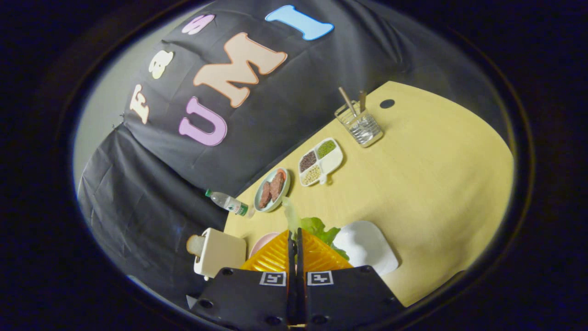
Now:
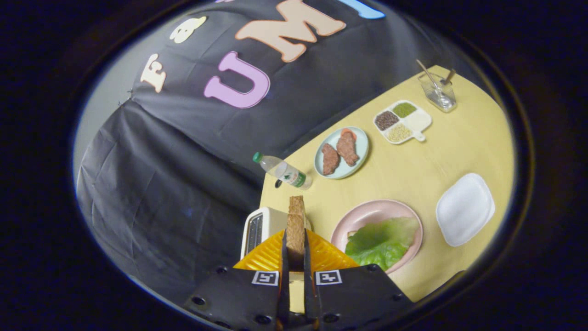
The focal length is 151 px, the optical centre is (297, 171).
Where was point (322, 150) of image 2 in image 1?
[262, 187]
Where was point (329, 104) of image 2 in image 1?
[276, 142]
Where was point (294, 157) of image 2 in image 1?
[249, 191]
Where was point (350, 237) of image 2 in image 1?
hidden
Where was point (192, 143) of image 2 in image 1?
[173, 172]
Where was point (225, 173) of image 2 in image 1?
[199, 198]
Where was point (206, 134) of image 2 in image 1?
[184, 165]
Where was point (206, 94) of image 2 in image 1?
[181, 131]
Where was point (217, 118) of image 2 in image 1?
[191, 152]
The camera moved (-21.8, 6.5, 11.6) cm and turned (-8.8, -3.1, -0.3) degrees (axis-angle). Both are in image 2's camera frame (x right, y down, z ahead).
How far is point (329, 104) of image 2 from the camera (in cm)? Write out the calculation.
In image 1: (276, 142)
Lens distortion: too large to triangulate
Depth by eye ≈ 64.5 cm
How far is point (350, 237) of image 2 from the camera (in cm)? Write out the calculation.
In image 1: hidden, so can't triangulate
Depth by eye ≈ 30.3 cm
